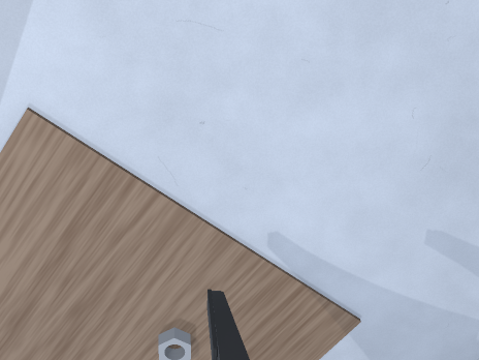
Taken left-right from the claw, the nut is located 2.1 cm to the right.
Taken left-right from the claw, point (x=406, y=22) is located 12.6 cm to the right.
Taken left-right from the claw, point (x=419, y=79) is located 13.8 cm to the right.
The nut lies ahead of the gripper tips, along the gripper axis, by 16.0 cm.
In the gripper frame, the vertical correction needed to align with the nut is 15.5 cm down.
